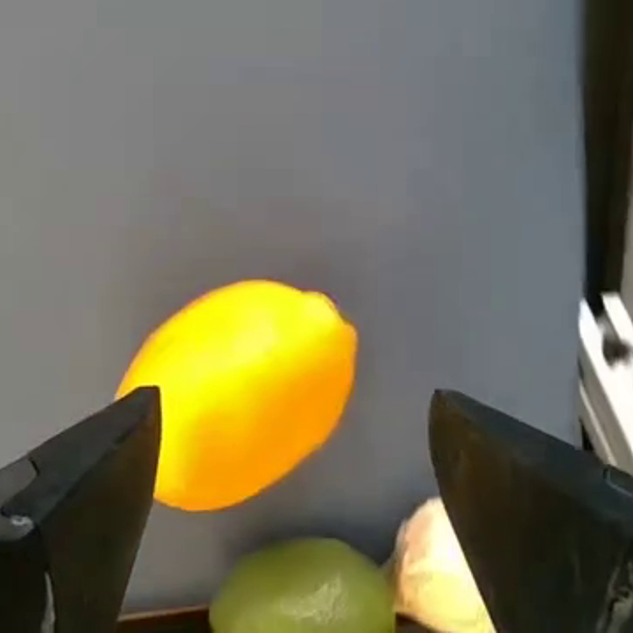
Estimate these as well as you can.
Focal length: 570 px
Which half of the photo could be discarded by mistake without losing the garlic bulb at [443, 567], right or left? left
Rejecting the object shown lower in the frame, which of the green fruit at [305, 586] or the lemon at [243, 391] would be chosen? the lemon
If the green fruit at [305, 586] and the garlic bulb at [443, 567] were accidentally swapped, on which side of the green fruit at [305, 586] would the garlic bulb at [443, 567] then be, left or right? left
